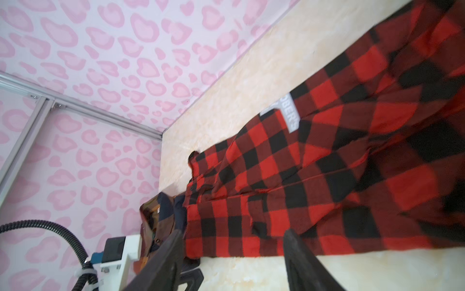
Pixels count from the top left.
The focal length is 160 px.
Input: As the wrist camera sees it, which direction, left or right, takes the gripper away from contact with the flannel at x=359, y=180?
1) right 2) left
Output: 2
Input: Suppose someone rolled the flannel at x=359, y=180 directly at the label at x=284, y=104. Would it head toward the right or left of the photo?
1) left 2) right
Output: 1
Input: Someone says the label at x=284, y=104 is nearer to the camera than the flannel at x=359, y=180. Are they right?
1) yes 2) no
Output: 2
